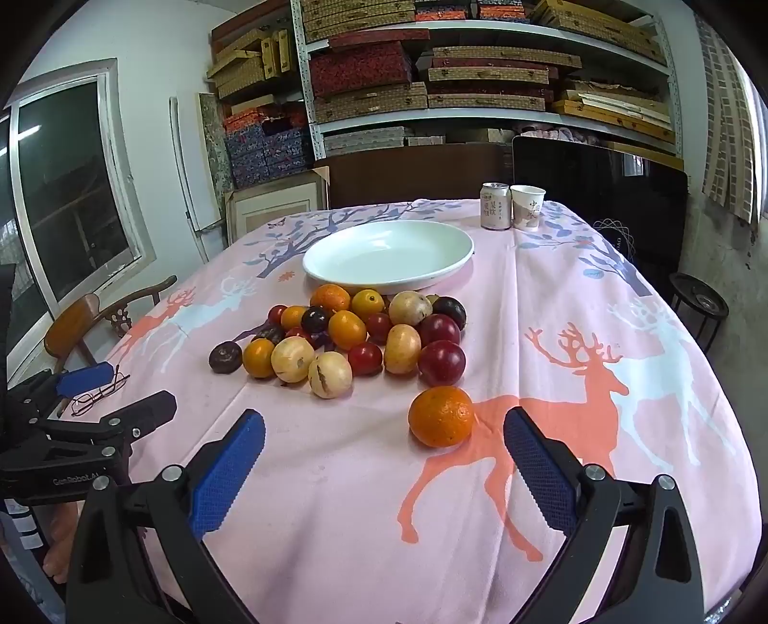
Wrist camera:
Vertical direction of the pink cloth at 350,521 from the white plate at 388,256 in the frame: down
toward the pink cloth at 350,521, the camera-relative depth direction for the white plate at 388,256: closer
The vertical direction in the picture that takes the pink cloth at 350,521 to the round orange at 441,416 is up.
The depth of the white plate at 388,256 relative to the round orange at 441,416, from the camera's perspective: farther.
